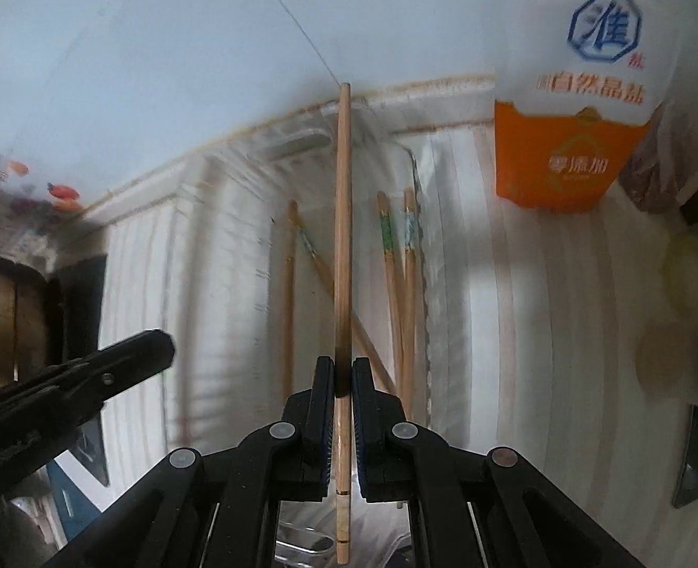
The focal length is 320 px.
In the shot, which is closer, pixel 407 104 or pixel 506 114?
pixel 506 114

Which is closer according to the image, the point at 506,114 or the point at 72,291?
the point at 506,114

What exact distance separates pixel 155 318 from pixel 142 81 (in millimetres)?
263

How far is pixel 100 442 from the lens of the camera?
361 millimetres

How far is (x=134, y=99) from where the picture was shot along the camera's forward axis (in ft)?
0.632

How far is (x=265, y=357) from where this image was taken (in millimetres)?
267

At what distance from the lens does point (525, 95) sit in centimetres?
10.7

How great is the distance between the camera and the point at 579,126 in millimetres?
112

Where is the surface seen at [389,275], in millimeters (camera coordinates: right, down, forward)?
(30, -6, 236)

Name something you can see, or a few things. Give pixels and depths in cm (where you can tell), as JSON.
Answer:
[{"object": "steel pot", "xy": [3, 316]}, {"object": "plain wooden chopstick", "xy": [342, 221], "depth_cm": 12.8}]

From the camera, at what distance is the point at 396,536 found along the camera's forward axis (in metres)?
0.196

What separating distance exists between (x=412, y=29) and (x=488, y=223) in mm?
143

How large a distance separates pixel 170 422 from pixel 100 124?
32.2 cm

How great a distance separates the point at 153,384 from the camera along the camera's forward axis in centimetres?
32.0

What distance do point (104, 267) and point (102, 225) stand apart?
84mm

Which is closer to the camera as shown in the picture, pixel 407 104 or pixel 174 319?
pixel 407 104

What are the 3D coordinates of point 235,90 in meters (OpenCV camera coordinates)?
(-0.087, -0.149, 0.207)

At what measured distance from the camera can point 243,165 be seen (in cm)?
30.2
